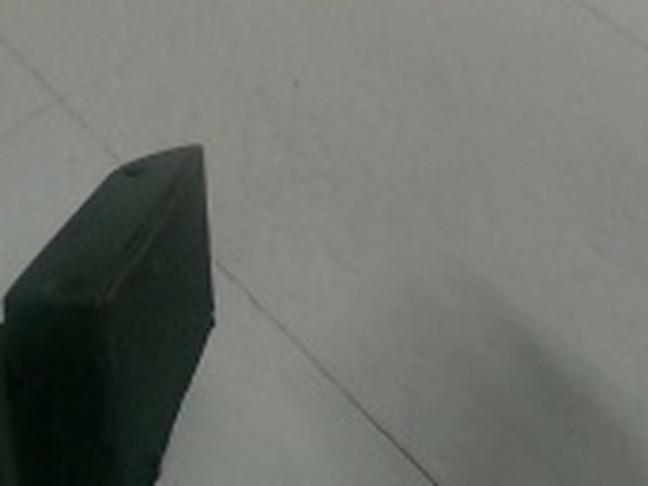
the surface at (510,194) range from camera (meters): 0.144
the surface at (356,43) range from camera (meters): 0.159
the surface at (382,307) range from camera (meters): 0.134
